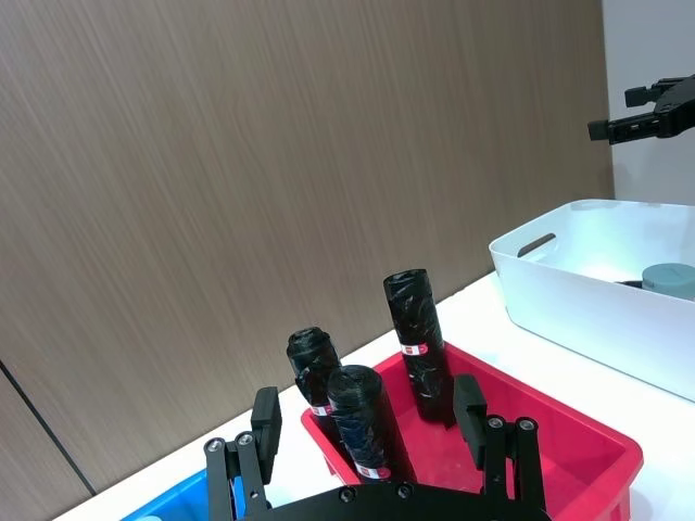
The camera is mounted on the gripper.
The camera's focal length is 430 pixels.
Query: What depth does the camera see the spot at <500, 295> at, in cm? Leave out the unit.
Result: 66.7
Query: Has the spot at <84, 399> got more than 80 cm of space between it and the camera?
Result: No
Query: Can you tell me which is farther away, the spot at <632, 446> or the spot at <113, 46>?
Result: spot at <113, 46>
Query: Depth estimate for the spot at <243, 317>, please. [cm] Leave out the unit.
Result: 55.6
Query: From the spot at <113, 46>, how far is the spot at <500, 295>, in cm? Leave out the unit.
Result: 60.2
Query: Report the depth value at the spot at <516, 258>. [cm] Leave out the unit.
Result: 51.4
